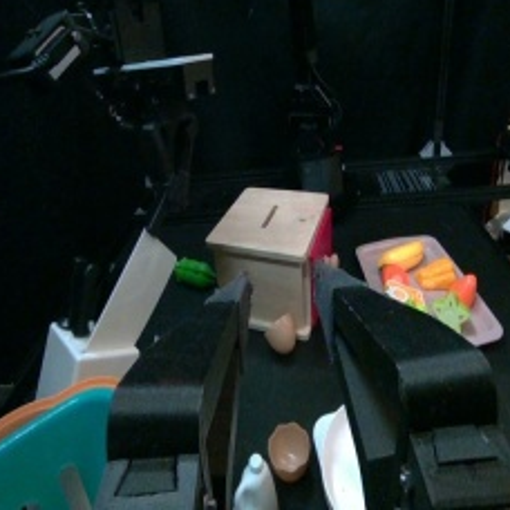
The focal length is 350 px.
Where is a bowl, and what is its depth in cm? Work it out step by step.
Location: (289, 444)
Opposite edges: (269, 452), (309, 452)
Apparent size = 309 - 269 = 40 px
Actual size ≈ 4.2 cm
Depth = focal length × actual size / apparent size = 350 × 4.2 / 40 = 36.8 cm
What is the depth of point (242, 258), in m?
0.496
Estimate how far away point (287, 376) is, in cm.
46.0
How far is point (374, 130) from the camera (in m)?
0.886
